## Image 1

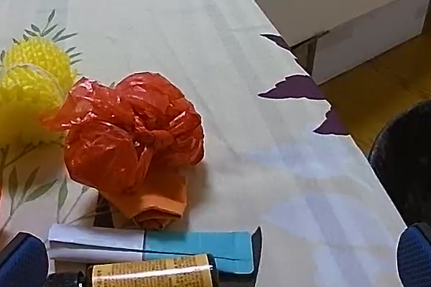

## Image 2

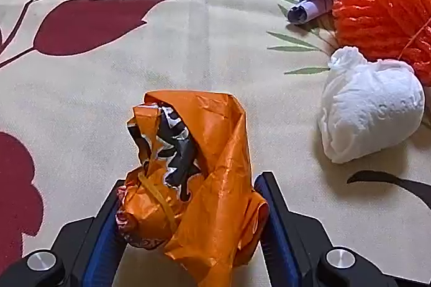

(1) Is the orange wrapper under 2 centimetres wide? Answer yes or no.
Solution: no
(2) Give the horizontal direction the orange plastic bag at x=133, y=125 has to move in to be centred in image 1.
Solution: right
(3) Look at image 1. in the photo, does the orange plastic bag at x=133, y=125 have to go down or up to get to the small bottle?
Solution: down
